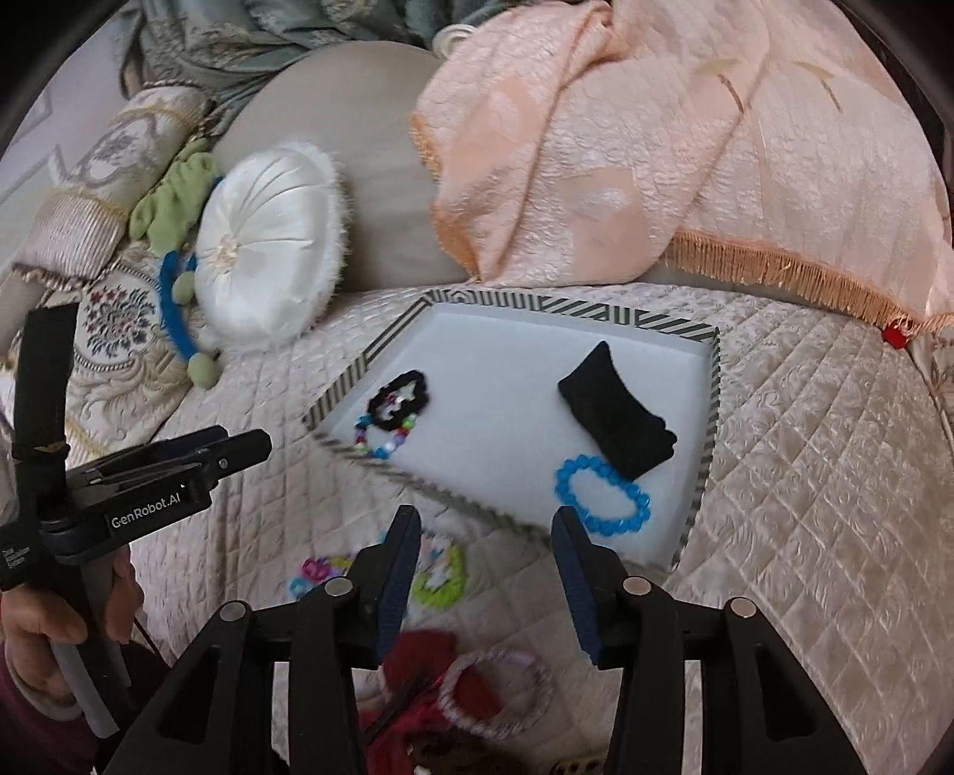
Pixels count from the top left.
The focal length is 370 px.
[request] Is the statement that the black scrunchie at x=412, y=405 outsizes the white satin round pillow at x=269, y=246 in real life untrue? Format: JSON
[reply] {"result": "yes"}
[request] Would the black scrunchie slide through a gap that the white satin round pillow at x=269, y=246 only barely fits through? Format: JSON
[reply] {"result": "yes"}
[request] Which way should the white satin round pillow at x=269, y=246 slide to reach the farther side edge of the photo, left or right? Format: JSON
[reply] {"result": "right"}
